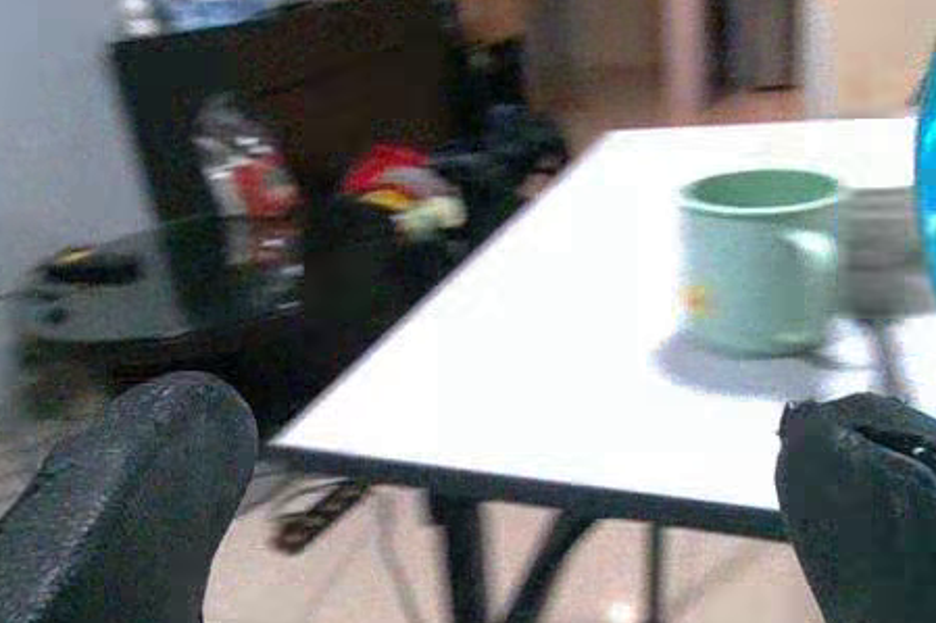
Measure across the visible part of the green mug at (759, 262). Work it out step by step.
Physical size ≈ 7.4 cm
Edges: (682, 262), (836, 262)
Apparent size = 836 - 682 = 154 px
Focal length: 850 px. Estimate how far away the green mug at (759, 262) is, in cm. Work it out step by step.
Distance = focal length · physical size / apparent size = 850 · 7.4 / 154 = 40.8 cm
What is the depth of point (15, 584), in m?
0.060
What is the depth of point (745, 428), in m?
0.377
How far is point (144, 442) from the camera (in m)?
0.074
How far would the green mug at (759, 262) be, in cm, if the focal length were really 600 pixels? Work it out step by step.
Distance = focal length · physical size / apparent size = 600 · 7.4 / 154 = 28.8 cm
